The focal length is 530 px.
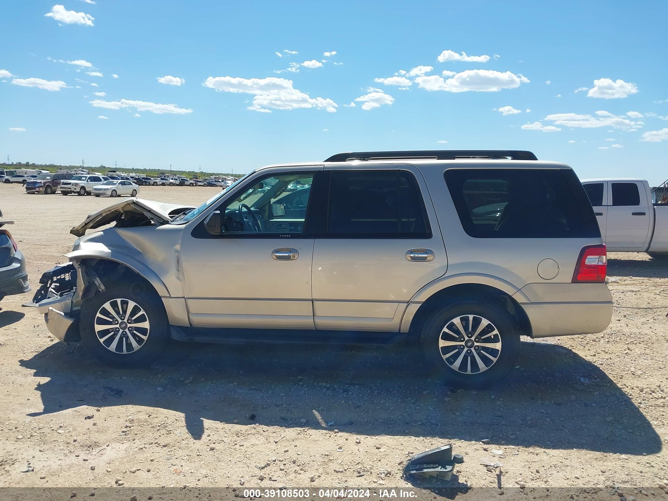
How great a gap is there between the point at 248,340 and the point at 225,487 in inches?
70.9

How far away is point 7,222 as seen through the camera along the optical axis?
712 cm

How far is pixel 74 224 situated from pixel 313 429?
1768cm

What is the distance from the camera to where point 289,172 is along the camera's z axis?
201 inches

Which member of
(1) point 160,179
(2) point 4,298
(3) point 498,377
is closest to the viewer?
(3) point 498,377

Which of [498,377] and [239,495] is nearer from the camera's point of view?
[239,495]

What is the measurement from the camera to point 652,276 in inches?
409

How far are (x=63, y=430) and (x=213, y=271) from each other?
178cm

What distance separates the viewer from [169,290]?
511 cm

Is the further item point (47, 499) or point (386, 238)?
point (386, 238)

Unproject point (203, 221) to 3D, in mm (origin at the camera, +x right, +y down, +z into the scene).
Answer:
(-1249, -281, 5066)

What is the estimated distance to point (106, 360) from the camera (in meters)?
5.20

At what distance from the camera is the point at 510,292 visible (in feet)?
15.4

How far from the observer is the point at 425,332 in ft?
15.6

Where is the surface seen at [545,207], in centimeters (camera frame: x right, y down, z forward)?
(189, -38, 474)

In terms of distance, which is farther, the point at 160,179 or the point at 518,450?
the point at 160,179

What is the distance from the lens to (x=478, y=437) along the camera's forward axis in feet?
13.2

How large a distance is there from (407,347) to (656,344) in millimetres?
3143

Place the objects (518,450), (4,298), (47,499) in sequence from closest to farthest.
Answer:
1. (47,499)
2. (518,450)
3. (4,298)

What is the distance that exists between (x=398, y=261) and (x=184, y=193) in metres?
47.4

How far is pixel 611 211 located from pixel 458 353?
8.47 metres

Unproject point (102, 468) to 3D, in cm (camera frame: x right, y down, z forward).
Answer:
(-154, 146, 354)

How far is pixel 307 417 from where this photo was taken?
14.2ft
